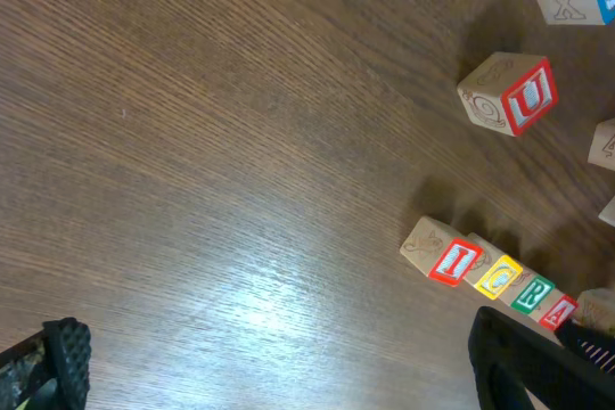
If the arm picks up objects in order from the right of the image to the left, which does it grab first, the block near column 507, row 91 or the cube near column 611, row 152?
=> the cube
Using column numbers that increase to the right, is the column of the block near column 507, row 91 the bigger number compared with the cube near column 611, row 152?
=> no
